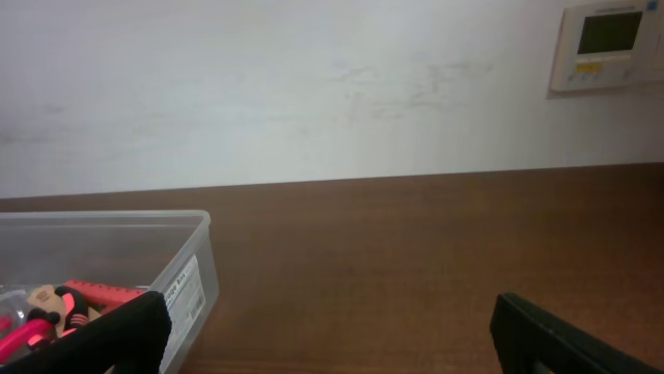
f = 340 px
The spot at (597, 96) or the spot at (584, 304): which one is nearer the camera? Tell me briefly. the spot at (584, 304)
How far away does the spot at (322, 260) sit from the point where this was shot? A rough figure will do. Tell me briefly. Its depth is about 42 cm.
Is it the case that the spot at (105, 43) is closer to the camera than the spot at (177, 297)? no
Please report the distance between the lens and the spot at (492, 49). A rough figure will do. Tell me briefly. The camera is 52 cm from the spot at (492, 49).
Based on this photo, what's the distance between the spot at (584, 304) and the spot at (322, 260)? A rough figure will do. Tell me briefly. Around 27 cm.
